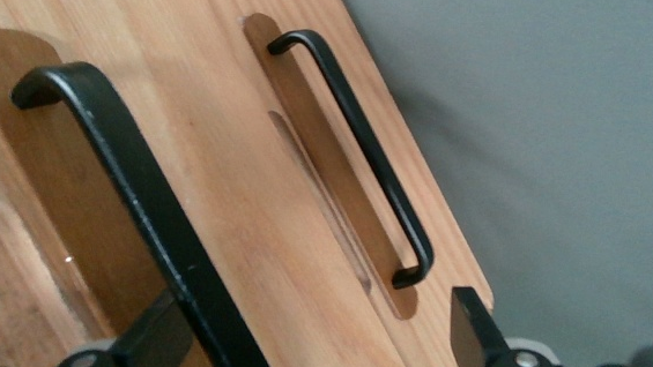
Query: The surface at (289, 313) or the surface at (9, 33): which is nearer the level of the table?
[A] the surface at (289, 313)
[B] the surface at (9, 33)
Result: A
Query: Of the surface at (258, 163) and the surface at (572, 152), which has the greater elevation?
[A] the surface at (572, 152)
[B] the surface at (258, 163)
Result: B
